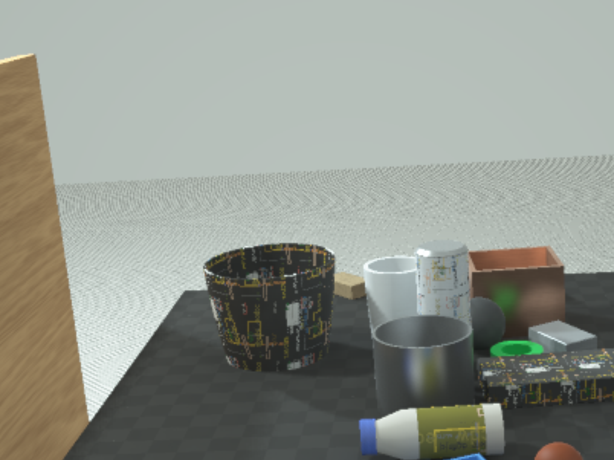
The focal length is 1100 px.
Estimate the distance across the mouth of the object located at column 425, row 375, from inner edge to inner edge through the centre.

4 inches.

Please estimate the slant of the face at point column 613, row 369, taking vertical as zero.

89 deg.

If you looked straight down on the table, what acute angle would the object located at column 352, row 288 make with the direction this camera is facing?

35 deg.

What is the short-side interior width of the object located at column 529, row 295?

3 inches.

